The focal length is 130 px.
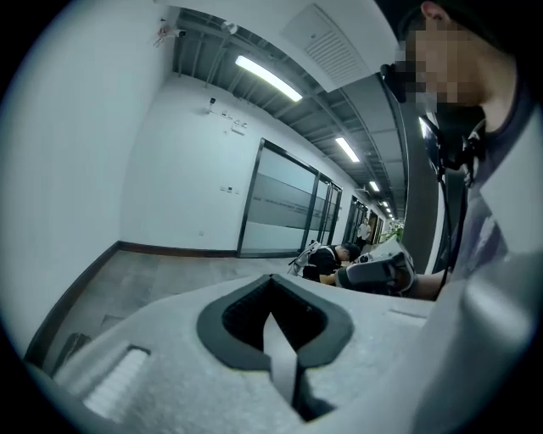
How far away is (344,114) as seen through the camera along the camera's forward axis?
6.811 feet

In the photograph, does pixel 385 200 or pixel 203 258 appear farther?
pixel 385 200

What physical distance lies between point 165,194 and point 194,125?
1.32 meters

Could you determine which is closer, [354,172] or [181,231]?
[181,231]

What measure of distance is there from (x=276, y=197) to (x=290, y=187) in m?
0.53

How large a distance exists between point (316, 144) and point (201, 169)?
3310 mm

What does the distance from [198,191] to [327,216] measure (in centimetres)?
395.0

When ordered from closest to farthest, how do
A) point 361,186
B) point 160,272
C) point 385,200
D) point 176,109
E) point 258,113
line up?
point 160,272 → point 176,109 → point 258,113 → point 385,200 → point 361,186

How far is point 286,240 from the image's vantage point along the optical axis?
3.35 metres

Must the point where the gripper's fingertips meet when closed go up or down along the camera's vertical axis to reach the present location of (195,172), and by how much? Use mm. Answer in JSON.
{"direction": "up", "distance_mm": 735}

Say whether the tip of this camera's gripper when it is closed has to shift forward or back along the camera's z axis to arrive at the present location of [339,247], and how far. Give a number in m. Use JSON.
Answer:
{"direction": "forward", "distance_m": 1.321}

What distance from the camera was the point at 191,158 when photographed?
188.4cm

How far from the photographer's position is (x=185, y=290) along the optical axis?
1195 millimetres

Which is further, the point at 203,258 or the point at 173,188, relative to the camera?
the point at 203,258

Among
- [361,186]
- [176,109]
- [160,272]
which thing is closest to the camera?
[160,272]

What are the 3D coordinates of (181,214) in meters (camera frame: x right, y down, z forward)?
(-1.541, 0.034, 1.888)

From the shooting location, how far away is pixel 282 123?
2856mm

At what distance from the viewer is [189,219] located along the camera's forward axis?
1.98 m

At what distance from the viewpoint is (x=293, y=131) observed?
3.10 metres

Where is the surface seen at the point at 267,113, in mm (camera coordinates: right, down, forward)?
(-120, -2355, 2597)

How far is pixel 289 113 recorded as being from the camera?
99.10 inches

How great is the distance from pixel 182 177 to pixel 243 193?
1162 millimetres

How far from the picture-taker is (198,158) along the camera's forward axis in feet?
6.39

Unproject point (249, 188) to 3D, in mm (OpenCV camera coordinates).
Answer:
(-470, -484, 2581)

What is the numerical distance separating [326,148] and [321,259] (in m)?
3.58

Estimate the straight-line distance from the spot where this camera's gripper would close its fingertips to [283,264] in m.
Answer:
2.93

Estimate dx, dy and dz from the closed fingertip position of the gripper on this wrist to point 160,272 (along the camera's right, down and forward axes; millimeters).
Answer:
(-1513, 764, 1191)
